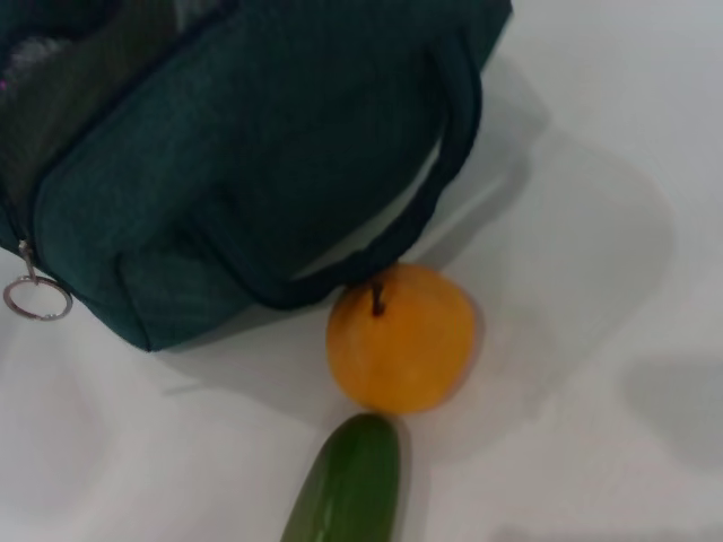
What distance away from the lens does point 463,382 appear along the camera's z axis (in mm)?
354

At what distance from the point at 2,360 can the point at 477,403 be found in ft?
0.884

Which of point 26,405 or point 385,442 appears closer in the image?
point 385,442

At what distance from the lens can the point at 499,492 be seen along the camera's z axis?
327 mm

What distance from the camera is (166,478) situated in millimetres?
352

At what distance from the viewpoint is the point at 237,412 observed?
36.3 cm

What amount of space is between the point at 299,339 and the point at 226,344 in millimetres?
42

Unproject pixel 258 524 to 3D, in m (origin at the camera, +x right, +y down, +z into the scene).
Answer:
(-0.054, 0.122, 0.335)

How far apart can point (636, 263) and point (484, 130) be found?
0.408 feet

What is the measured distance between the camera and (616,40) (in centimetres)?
44.8

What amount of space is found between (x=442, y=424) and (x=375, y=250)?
97 mm

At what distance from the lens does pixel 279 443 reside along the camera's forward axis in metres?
0.352

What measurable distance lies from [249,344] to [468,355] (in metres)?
0.125

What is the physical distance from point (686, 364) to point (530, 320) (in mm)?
78

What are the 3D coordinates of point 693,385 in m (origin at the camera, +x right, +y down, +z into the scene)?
(0.159, 0.055, 0.339)

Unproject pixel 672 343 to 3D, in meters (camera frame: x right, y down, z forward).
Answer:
(0.154, 0.035, 0.350)

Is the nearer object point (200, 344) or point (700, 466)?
point (700, 466)

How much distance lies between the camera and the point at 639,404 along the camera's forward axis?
338 mm

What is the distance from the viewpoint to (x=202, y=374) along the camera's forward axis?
376 mm

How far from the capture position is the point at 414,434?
34.5 centimetres

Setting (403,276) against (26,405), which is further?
(26,405)
